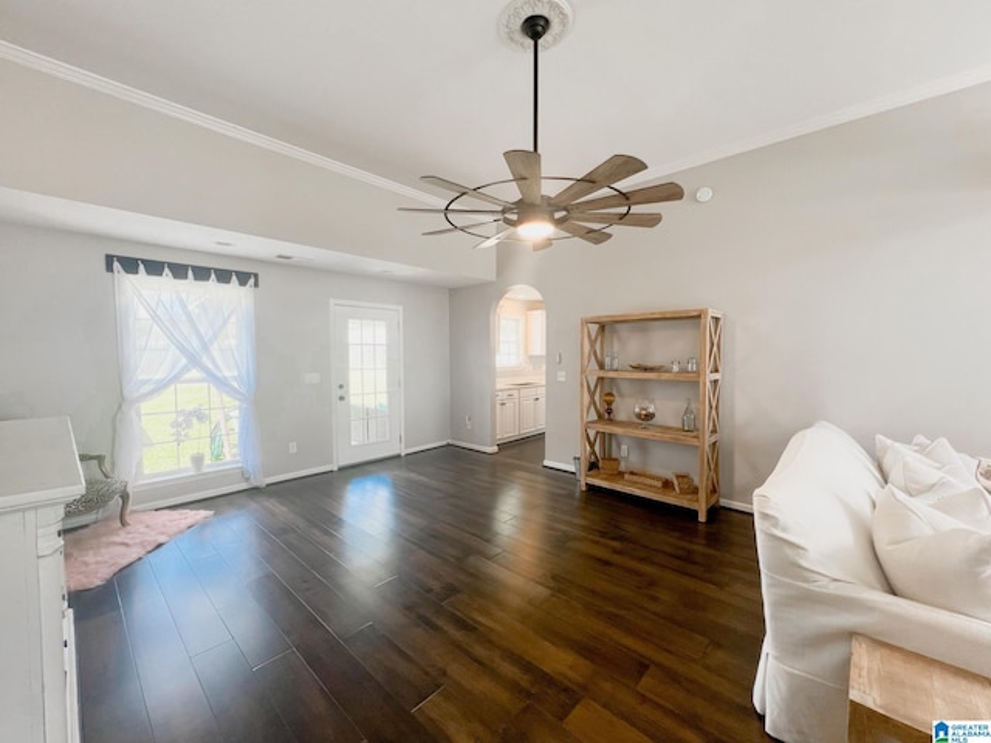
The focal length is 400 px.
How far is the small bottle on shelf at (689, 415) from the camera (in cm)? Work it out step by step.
Opposite edges: (688, 399), (688, 432)
Actual size ≈ 29.5 cm
Size in the image = 432 - 399 = 33 px
Depth = focal length × actual size / size in the image = 400 × 29.5 / 33 = 357.6 cm
